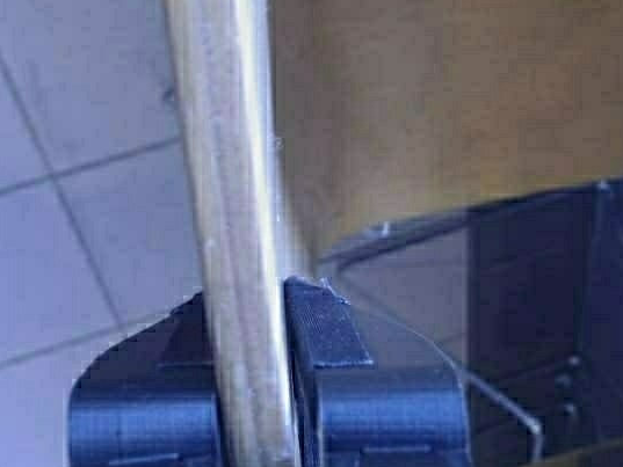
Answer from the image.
Tell me which of the surface at (92, 181) and the surface at (558, 405) is more distant from the lens.
=> The surface at (558, 405).
Which one is more distant from the lens: the surface at (44, 445) or the surface at (81, 270)?
=> The surface at (44, 445).
Estimate the distance that separates the surface at (44, 445) and the surface at (78, 216).
=> Approx. 41.3 centimetres.
Measure how far the surface at (156, 126) and the surface at (9, 342) are from each other.
=> Approx. 36.9 centimetres.
